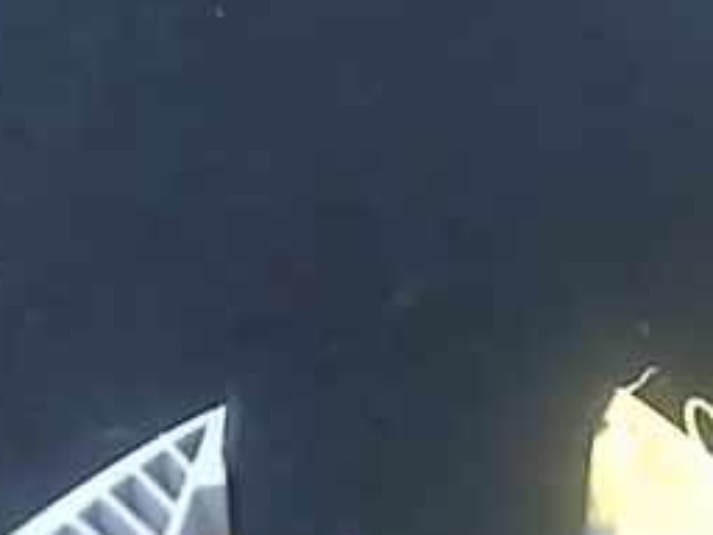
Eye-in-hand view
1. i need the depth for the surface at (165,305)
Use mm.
290mm
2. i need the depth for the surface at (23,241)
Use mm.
296mm
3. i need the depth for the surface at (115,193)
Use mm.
309mm
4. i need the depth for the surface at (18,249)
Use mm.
293mm
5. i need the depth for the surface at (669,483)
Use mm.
111mm
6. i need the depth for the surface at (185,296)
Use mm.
293mm
